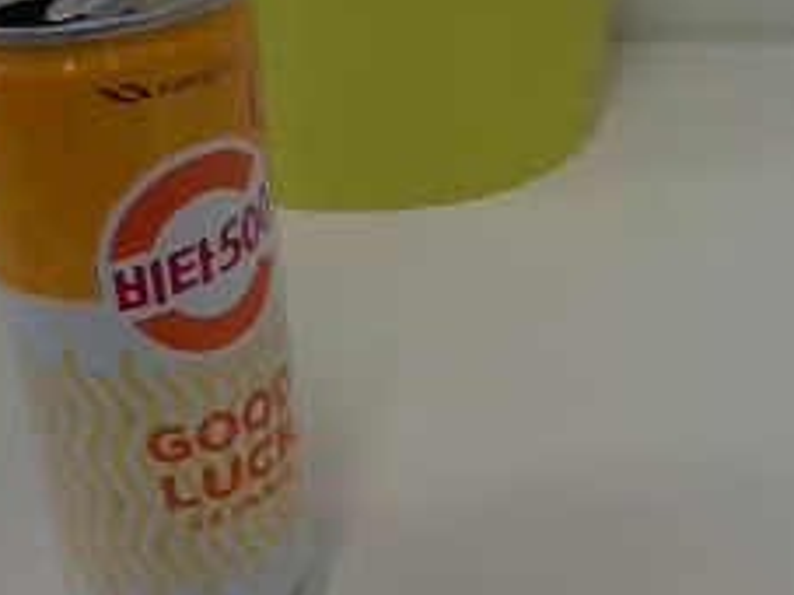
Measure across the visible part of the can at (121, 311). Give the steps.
Actual size ≈ 4.6 cm
Endpoints: (15, 329), (281, 285)
Size in pixels = √((281 - 15)² + (329 - 285)²) = 270 px
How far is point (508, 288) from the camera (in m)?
0.402
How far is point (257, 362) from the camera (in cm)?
24.2
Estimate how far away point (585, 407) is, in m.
0.345
